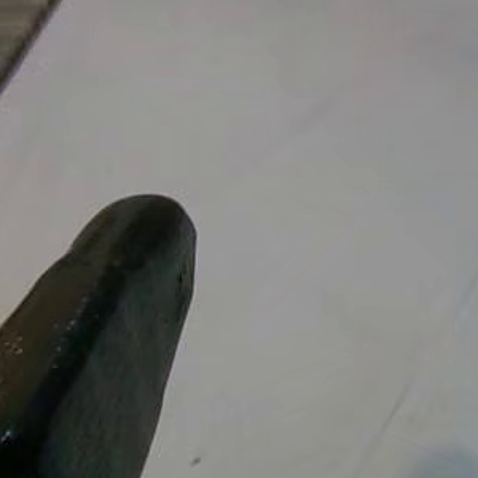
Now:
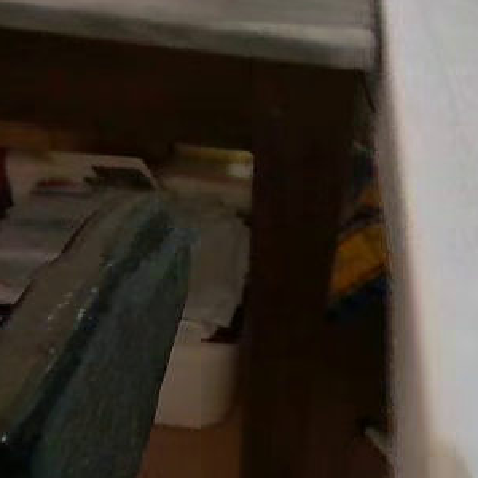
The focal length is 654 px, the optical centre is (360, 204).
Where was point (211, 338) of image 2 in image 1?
hidden
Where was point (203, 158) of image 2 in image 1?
hidden
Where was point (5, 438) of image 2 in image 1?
on the gripper
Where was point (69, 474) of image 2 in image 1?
on the gripper
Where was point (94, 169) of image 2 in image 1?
out of view
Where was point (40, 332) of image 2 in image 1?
on the gripper
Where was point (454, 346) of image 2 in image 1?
out of view
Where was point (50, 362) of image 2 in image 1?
on the gripper
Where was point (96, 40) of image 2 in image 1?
out of view
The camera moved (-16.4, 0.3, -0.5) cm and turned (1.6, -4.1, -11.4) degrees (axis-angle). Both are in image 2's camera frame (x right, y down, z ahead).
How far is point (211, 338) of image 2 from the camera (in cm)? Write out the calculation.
Same point in image 1: hidden, so can't triangulate
Depth by eye ~ 83.9 cm
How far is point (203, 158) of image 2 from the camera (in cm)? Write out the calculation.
Same point in image 1: hidden, so can't triangulate
Depth by eye ~ 101.5 cm
